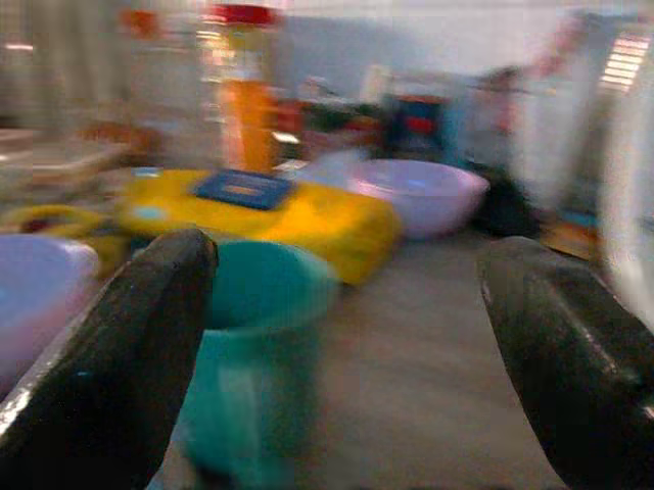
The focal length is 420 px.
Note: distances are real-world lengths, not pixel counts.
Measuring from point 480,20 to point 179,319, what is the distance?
57.3 cm

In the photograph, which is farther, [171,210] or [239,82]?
[239,82]

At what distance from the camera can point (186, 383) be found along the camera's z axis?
0.252 feet

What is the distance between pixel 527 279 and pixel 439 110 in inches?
19.15

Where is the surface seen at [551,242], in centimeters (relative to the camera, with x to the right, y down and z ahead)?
(23.0, 0.5, 42.2)

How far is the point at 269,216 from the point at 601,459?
11.84 inches

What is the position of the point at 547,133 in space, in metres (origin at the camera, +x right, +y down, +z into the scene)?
(0.238, -0.113, 0.444)

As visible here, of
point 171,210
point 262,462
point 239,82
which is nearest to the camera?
point 262,462

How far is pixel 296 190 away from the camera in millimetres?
374

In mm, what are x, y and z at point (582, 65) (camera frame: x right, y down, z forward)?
(265, -177, 426)

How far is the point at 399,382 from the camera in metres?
0.241

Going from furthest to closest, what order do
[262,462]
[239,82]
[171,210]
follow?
[239,82], [171,210], [262,462]

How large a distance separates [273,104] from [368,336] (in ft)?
1.102

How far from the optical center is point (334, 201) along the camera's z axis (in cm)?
35.0

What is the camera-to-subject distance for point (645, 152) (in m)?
0.284

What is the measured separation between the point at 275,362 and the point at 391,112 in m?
0.440

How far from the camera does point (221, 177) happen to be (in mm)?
399

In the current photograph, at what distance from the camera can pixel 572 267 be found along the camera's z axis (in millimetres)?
75

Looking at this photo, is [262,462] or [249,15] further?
[249,15]

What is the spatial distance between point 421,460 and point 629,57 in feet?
1.489

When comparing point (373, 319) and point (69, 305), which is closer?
point (69, 305)

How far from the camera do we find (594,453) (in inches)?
2.42

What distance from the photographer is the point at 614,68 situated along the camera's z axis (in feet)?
1.387
